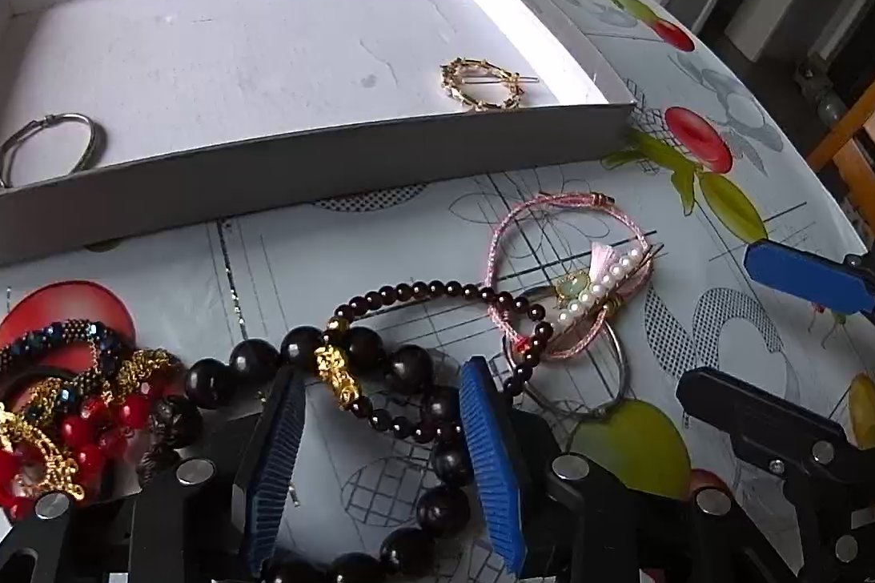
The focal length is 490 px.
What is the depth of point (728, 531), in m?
0.056
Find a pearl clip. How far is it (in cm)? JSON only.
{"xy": [600, 287], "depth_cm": 15.9}
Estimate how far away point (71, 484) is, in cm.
9.9
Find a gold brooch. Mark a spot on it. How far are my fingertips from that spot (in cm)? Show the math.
Where the fingertips would meet: pixel (383, 383), depth: about 13.1 cm
Gold brooch: pixel (481, 85), depth: about 22.3 cm
Forward = object depth - fingertip depth = 22.3 - 13.1 = 9.2 cm
Right of the fingertips: about 4.7 cm
Down from the fingertips: about -11.6 cm
Total distance = sqrt(forward^2 + right^2 + down^2) = sqrt(9.2^2 + 4.7^2 + (-11.6)^2) = 15.5 cm
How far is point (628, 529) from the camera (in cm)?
6.1
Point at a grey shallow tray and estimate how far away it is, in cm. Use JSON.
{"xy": [257, 199], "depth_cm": 15.9}
